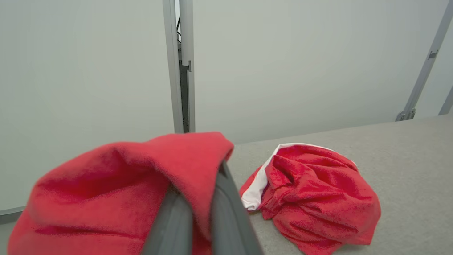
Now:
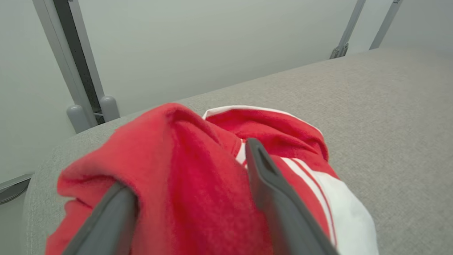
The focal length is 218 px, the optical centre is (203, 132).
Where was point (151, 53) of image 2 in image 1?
[234, 107]
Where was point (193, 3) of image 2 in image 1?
[270, 75]
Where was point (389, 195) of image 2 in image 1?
[414, 219]
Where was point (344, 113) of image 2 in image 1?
[389, 163]
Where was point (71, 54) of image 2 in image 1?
[183, 104]
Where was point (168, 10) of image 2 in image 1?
[251, 79]
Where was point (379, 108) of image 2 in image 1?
[422, 163]
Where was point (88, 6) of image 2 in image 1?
[201, 75]
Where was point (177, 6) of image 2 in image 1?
[258, 77]
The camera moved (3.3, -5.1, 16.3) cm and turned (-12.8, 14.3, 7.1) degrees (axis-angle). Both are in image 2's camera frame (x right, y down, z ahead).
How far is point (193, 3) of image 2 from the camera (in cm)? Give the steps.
Match in image 1: (270, 75)
Lens distortion: small
Without the rotation = (270, 75) rotated by (12.8, -14.3, -7.1) degrees = (206, 17)
Shift in y = 17 - 3 = 14 px
Pixels from centre = 17 - 132 = -115 px
Depth = (focal length * move down - pixels from centre * move ahead) / shift = (218 * (-5.1) - (-115) * 16.3) / 14 = (-1111.8 - (-1874.5)) / 14 = 762.7 / 14 = 54.5 cm
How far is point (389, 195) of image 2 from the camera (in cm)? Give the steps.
Match in image 1: (414, 219)
Lens distortion: too large to triangulate
Depth by eye ≈ 22.5 cm
